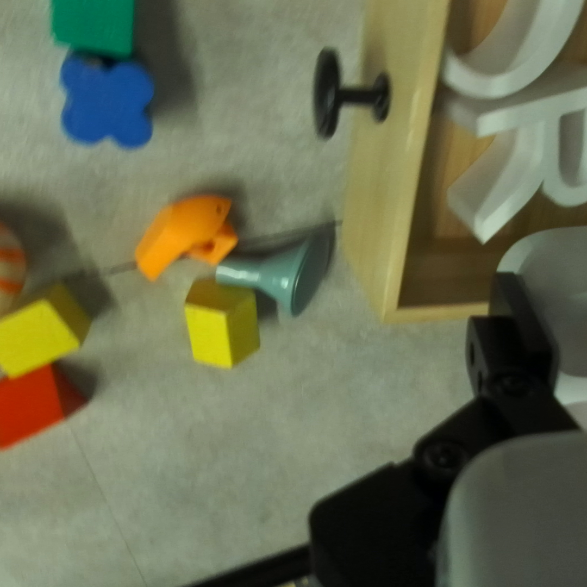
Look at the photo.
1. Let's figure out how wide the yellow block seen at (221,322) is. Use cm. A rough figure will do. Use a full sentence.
The breadth of the yellow block seen at (221,322) is about 4 cm.
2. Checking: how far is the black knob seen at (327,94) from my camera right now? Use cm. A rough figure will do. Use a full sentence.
The distance between the lens and the black knob seen at (327,94) is 20 cm.
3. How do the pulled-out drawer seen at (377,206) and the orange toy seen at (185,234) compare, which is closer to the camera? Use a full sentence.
Between the orange toy seen at (185,234) and the pulled-out drawer seen at (377,206), the nearer to the camera turns out to be the pulled-out drawer.
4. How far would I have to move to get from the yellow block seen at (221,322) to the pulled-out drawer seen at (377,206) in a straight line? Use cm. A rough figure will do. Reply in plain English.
Straight-line distance, the yellow block seen at (221,322) to the pulled-out drawer seen at (377,206): 14 cm.
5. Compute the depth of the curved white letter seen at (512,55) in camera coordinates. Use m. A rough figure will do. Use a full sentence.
The distance from the camera to the curved white letter seen at (512,55) is 0.22 m.
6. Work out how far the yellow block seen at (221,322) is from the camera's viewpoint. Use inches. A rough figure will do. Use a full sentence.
The estimated depth of the yellow block seen at (221,322) from the camera is 13 in.
